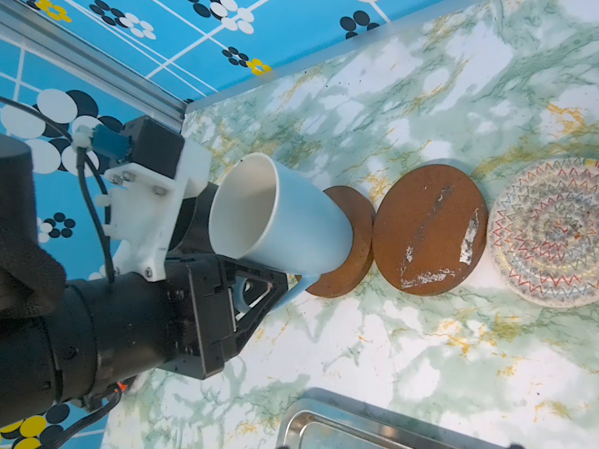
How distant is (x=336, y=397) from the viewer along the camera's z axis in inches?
13.09

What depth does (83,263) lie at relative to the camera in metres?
0.707

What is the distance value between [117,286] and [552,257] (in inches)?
10.91

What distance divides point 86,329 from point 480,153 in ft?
0.953

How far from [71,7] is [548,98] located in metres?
0.643

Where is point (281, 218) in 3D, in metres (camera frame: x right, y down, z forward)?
(-0.009, -0.003, 0.284)

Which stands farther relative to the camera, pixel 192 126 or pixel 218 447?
pixel 192 126

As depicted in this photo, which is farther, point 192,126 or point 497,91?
point 192,126

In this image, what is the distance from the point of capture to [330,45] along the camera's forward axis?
0.527 meters

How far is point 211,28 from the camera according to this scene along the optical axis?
57.8cm

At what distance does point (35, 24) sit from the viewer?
0.668 metres

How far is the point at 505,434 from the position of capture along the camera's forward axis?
21.8 cm

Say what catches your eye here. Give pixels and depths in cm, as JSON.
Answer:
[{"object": "coasters", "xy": [429, 230], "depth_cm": 29.6}, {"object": "brown coaster", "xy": [360, 227], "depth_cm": 35.3}]

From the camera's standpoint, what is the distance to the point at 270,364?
407 millimetres

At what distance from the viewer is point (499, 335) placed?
0.239 m

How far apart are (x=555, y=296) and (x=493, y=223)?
0.228 feet

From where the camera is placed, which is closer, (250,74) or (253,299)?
(253,299)

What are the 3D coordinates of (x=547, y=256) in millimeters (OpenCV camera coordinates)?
(173, 20, 224)
